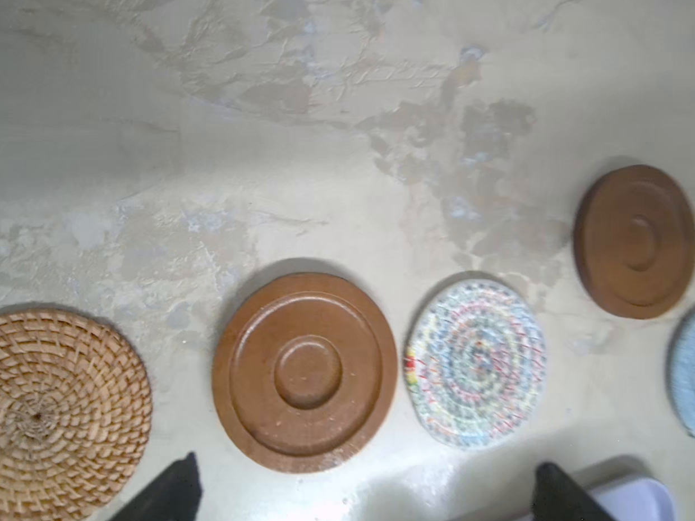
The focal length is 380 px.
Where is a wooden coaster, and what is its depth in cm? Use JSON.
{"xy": [303, 373], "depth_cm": 21.9}
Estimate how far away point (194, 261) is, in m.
0.21
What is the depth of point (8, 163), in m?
0.19
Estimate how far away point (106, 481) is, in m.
0.20
